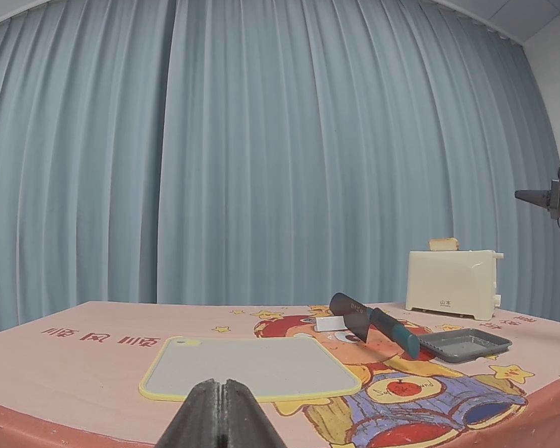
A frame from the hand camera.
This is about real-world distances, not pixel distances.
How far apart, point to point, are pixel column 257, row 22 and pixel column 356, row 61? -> ~0.6 meters.
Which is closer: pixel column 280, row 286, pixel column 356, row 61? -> Pixel column 280, row 286.
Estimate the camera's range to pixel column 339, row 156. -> ~1.4 meters.
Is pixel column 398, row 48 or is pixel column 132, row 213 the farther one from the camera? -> Pixel column 398, row 48.
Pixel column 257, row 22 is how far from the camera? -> ~1.4 meters.
